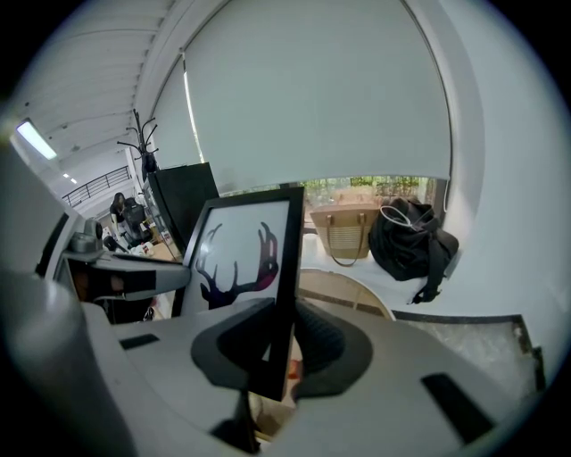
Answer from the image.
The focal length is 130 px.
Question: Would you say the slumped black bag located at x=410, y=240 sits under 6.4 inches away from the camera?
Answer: no

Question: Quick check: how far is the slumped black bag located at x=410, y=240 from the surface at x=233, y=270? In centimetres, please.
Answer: 55.9

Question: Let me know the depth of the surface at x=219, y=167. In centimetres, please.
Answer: 98.3

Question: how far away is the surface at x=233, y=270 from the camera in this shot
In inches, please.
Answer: 5.2

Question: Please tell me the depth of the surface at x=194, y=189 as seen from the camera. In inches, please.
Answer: 26.7

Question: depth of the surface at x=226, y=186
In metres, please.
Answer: 1.043

